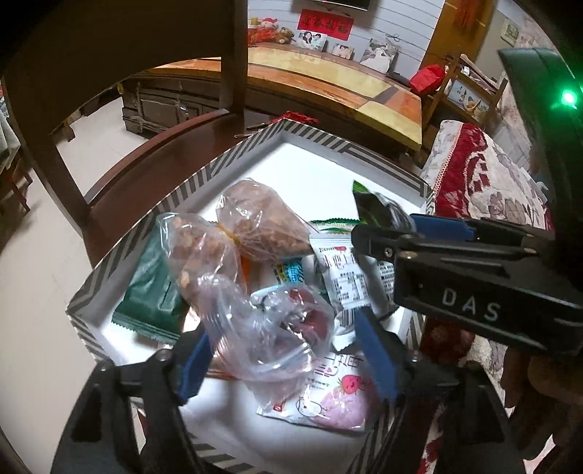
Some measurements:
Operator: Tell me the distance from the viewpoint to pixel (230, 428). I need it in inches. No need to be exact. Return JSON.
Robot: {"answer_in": 4}
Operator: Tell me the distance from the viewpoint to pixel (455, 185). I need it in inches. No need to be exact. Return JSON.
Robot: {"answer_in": 14}
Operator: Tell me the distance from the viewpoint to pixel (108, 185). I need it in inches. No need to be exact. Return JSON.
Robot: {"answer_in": 8}
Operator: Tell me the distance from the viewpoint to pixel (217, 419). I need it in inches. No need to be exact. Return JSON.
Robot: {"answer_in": 4}
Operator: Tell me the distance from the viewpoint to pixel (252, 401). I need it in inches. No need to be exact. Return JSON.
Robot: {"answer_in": 5}
